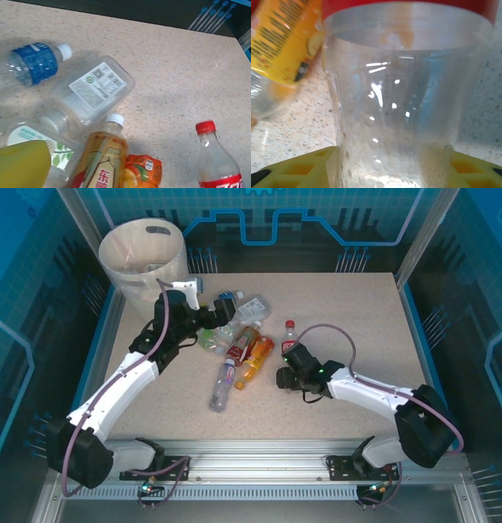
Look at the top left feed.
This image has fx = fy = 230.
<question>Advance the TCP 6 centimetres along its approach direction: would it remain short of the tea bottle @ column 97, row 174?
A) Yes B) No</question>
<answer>A) Yes</answer>
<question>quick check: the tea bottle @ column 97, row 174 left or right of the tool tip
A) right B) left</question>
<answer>B) left</answer>
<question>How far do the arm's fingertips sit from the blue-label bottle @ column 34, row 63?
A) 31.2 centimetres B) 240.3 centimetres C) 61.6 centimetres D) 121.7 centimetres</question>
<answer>A) 31.2 centimetres</answer>
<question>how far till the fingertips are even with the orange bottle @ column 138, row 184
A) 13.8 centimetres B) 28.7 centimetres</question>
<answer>A) 13.8 centimetres</answer>
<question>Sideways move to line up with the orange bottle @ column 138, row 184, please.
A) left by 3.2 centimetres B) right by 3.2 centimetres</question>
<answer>A) left by 3.2 centimetres</answer>
